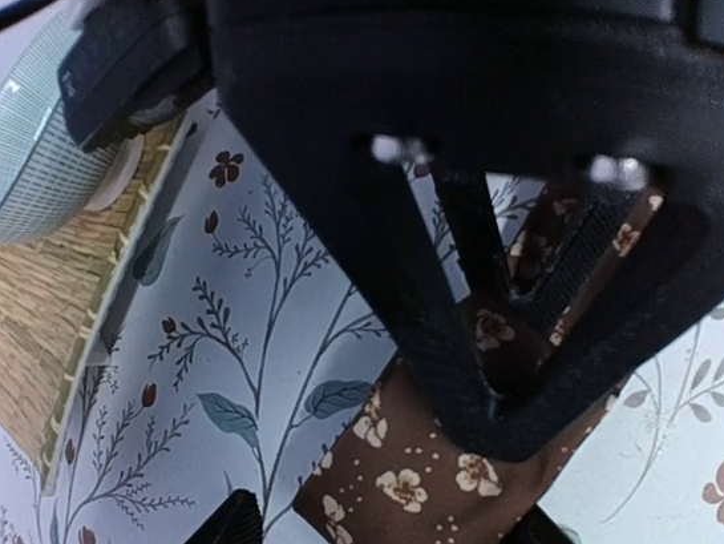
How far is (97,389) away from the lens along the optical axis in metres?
0.166

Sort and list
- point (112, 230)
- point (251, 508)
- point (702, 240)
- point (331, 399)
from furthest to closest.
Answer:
point (112, 230) → point (331, 399) → point (251, 508) → point (702, 240)

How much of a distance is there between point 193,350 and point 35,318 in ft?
0.307

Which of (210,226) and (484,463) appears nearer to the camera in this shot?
(484,463)

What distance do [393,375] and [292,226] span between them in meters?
0.077

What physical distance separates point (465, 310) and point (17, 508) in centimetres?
24.8

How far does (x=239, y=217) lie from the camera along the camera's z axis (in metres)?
0.161

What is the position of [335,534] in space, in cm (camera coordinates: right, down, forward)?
(-0.6, 5.7, 8.7)

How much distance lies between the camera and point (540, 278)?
0.103 meters

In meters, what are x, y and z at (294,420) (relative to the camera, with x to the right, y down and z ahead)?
(-0.021, 0.045, 0.131)

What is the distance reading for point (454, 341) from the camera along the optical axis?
0.066m

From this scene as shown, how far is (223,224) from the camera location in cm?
16.4

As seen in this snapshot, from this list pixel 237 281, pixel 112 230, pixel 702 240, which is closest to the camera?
pixel 702 240

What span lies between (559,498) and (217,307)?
124 mm

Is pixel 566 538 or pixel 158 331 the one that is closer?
pixel 566 538

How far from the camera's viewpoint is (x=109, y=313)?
0.575 feet

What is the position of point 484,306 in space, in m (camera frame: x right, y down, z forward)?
(0.030, 0.009, 0.110)

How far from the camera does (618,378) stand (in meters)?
0.055

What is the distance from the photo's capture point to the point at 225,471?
135mm

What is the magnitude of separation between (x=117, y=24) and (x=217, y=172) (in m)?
0.104

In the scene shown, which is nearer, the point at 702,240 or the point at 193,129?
the point at 702,240

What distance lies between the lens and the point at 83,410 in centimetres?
16.7

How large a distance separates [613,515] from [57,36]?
0.281 m
